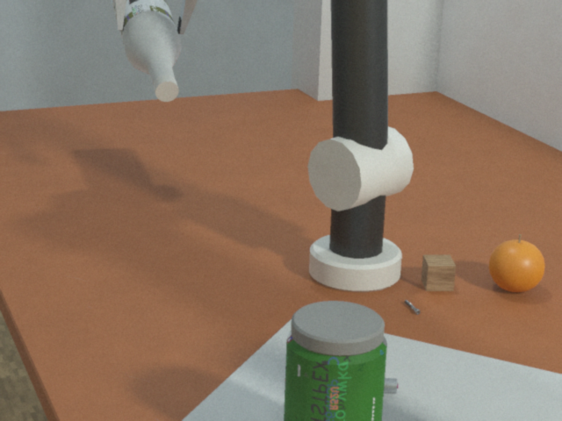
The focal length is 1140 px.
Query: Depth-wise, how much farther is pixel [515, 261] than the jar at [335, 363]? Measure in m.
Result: The gap is 0.40 m.
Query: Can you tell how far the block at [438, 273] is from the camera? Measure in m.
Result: About 1.33 m from the camera.
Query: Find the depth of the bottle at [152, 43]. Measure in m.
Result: Looks like 1.50 m.
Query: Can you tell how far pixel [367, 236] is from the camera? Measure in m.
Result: Roughly 1.33 m.
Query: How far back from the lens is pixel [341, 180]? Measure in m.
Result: Looks like 1.29 m.
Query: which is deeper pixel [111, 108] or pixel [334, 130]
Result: Farther: pixel [111, 108]
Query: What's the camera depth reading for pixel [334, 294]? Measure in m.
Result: Roughly 1.32 m from the viewpoint.
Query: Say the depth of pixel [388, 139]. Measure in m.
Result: 1.32 m or so.
